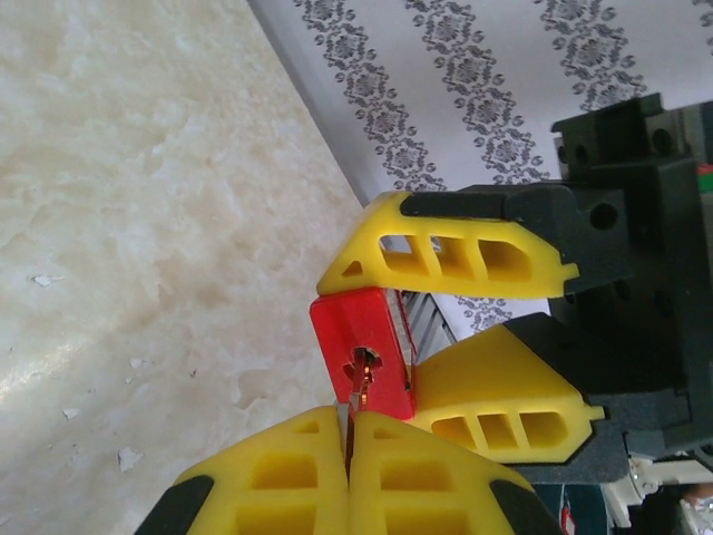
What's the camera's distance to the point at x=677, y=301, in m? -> 0.096 m
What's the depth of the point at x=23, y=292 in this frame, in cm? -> 24.3 cm
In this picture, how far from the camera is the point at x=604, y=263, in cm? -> 9.9 cm
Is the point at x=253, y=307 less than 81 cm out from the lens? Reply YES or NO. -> YES
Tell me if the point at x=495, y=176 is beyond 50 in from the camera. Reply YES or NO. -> NO
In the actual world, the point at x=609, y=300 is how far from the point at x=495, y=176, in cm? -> 53.6 cm
